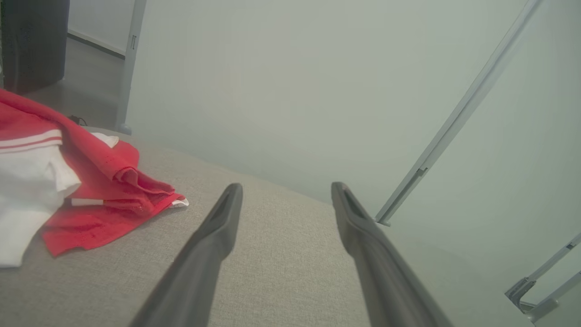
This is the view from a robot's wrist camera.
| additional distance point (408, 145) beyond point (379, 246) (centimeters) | 69.9 |
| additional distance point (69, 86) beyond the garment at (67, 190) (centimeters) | 113.5 |
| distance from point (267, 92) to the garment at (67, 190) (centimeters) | 55.4 |
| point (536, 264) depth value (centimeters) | 106.7 |
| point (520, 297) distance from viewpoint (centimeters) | 105.5 |
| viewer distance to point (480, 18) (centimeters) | 62.0 |
